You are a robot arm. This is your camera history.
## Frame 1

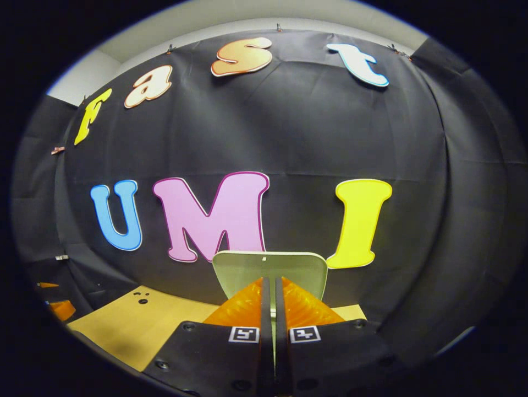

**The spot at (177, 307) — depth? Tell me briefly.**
About 56.4 cm.

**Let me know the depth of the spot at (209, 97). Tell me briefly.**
Depth: 39.3 cm.

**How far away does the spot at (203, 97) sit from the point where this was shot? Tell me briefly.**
I'd say 39.4 cm.

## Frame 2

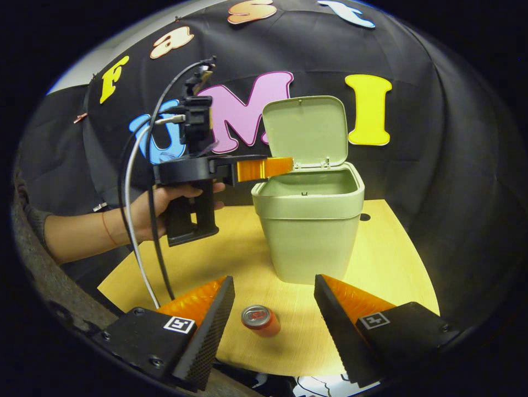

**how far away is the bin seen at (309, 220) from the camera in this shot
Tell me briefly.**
Looks like 27.0 cm.

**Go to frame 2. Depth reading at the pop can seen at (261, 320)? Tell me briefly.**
Roughly 21.5 cm from the viewpoint.

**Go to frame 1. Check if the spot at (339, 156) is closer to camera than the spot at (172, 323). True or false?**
true

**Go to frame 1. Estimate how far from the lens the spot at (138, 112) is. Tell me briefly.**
The depth is 40.3 cm.

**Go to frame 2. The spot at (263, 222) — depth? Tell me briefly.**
It's 31.1 cm away.

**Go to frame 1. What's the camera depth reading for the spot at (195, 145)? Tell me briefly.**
Around 41.5 cm.

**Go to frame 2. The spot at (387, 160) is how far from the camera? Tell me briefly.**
That's 49.8 cm.

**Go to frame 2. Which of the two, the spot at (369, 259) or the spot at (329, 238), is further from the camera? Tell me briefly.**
It would be the spot at (369, 259).

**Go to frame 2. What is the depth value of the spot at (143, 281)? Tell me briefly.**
43.1 cm, roughly.

